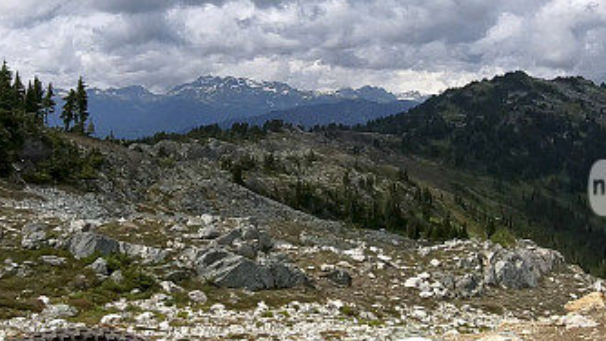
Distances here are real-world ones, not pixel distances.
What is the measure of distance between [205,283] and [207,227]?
25.1 ft

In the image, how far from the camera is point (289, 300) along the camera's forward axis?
943 inches

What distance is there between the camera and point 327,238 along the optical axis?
44398mm

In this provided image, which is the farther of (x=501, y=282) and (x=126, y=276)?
(x=501, y=282)

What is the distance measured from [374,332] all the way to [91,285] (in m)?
9.40

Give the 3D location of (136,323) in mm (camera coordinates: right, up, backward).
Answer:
(-4450, -4112, -19039)

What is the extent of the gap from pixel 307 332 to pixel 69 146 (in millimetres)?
48806

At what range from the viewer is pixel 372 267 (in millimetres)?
30361

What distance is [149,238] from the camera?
30.0 m

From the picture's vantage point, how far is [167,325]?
1907 cm

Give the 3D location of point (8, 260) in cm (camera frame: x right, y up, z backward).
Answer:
(-1057, -324, -2533)

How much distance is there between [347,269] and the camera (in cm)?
2941

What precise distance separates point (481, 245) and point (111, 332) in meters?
32.0

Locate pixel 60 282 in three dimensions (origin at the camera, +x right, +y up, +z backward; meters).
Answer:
(-7.97, -3.69, -23.30)

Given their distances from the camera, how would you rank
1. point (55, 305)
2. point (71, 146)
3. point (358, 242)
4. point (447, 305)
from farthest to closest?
1. point (71, 146)
2. point (358, 242)
3. point (447, 305)
4. point (55, 305)

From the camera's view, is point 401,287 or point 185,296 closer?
point 185,296

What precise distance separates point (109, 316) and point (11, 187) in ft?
110

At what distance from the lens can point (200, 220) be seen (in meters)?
38.9

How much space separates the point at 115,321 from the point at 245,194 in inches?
2240

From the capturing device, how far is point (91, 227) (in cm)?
2903

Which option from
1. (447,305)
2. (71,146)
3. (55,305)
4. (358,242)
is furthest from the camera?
(71,146)

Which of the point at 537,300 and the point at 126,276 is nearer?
the point at 126,276

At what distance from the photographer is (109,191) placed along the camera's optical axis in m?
58.7
